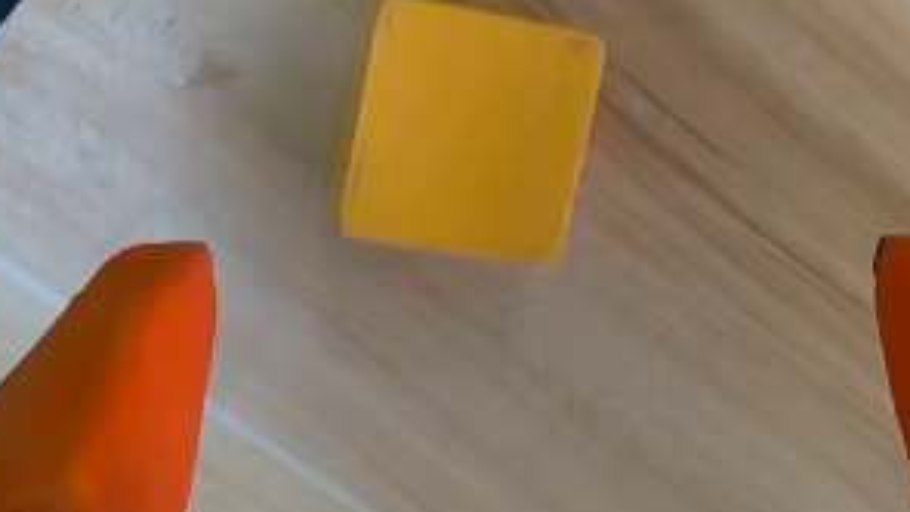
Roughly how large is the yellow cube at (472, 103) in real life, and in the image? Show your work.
Actual size ≈ 4.1 cm
Endpoints: (441, 251), (493, 9)
Apparent size = √((493 - 441)² + (251 - 9)²) = 248 px
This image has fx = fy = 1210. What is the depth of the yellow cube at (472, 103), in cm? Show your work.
Depth = focal length · actual size / apparent size = 1210 · 4.1 / 248 = 20.0 cm
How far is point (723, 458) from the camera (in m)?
0.26
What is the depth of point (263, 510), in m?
0.25
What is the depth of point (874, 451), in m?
0.27
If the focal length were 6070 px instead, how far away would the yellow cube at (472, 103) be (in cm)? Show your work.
Depth = focal length · actual size / apparent size = 6070 · 4.1 / 248 = 100.4 cm
